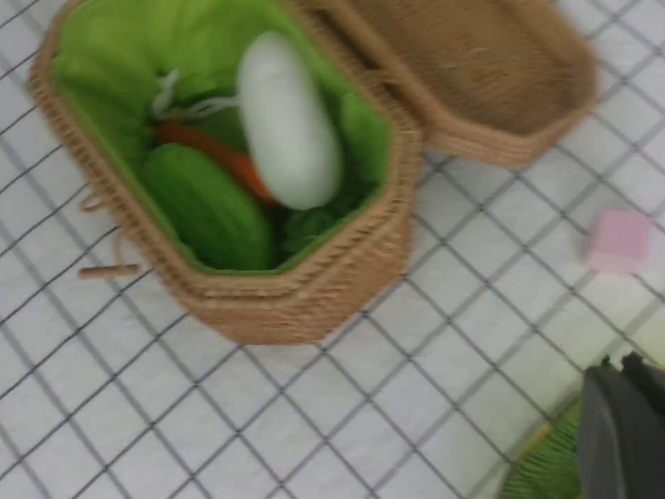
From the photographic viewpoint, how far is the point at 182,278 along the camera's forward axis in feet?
1.160

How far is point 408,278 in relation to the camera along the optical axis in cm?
46.5

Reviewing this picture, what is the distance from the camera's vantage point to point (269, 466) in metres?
0.432

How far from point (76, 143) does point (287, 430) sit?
23.1 cm

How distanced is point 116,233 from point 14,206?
9.5cm

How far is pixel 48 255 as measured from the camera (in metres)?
0.513

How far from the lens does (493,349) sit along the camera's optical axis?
43.8 centimetres

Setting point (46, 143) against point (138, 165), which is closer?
point (138, 165)

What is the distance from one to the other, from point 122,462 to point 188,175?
20.5cm

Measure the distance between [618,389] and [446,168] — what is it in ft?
1.343

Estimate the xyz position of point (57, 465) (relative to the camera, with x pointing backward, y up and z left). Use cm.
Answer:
(-45.3, -15.1, 19.2)

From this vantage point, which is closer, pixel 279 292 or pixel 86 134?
pixel 279 292

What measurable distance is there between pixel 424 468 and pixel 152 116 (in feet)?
1.082

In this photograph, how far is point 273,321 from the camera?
1.236ft

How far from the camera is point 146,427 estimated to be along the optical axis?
454 millimetres

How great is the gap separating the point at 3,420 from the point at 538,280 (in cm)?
40.1

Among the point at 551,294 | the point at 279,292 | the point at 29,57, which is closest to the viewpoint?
the point at 279,292

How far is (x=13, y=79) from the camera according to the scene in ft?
1.907

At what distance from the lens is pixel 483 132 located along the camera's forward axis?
0.392 m

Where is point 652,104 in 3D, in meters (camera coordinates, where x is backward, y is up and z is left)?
(-0.492, 0.116, -0.256)

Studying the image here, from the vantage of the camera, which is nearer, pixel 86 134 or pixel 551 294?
pixel 86 134

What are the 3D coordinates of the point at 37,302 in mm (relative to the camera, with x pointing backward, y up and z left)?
(-500, -41, 225)

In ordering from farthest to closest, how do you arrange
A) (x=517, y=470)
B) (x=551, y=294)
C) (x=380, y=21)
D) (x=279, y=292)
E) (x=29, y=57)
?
(x=29, y=57)
(x=380, y=21)
(x=551, y=294)
(x=517, y=470)
(x=279, y=292)
